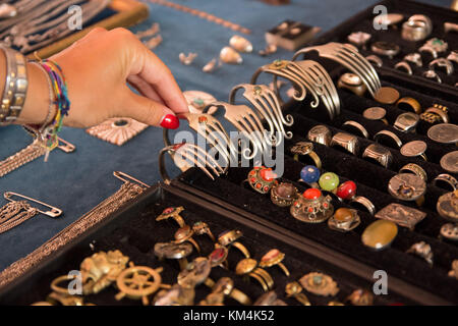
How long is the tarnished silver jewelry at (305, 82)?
7.3 cm
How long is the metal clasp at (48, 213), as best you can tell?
5.1 cm
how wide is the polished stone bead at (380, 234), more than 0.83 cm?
Yes
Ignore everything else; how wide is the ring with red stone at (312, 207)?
3.1 cm
